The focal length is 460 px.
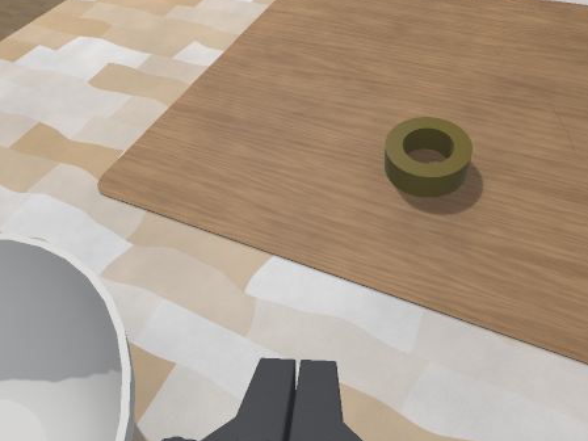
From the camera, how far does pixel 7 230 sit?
1.026 ft

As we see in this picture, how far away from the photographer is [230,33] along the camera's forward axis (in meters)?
0.427

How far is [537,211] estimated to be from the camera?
0.263 metres

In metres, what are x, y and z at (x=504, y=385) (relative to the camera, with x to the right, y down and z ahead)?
(0.098, 0.076, 0.212)

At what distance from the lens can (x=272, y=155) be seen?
0.321 m

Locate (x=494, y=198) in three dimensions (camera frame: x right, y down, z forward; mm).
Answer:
(123, -13, 273)

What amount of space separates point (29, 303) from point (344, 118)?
22.2 centimetres

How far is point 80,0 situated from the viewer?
502 mm

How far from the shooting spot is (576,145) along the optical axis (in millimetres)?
290

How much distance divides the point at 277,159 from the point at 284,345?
0.131 metres

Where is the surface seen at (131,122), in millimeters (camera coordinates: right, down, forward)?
(-123, -76, 364)

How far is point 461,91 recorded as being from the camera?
0.337m

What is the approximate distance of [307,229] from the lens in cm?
27.9

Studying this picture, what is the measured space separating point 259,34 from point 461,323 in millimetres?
312

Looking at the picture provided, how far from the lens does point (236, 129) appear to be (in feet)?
1.123
